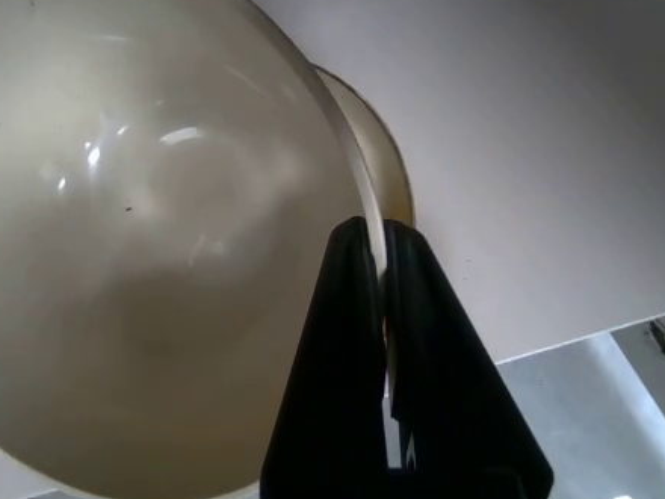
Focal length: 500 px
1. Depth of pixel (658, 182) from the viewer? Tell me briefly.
From the lens, pixel (658, 182) is about 7.1 inches away.
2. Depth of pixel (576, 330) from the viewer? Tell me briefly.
From the lens, pixel (576, 330) is about 7.3 inches away.
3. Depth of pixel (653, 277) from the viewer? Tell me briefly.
From the lens, pixel (653, 277) is about 7.1 inches away.
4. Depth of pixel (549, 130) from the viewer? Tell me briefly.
From the lens, pixel (549, 130) is about 7.4 inches away.
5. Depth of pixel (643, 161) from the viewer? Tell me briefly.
From the lens, pixel (643, 161) is about 7.2 inches away.
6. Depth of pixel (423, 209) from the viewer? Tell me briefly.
From the lens, pixel (423, 209) is about 7.7 inches away.
